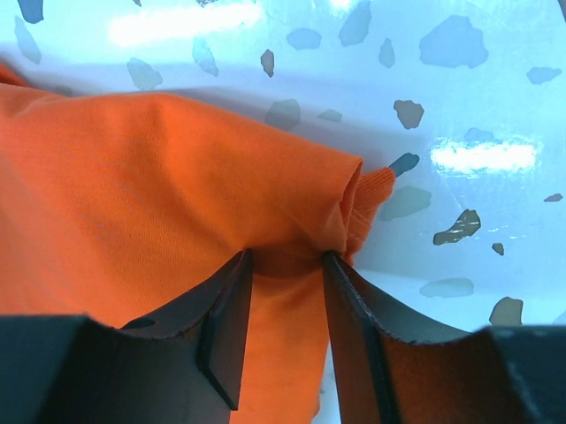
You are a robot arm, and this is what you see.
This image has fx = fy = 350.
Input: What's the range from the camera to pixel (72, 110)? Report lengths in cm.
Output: 13cm
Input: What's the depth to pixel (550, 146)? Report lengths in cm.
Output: 11cm
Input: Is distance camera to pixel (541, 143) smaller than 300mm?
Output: yep
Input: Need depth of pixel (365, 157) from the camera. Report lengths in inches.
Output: 5in
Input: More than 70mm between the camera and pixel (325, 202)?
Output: yep
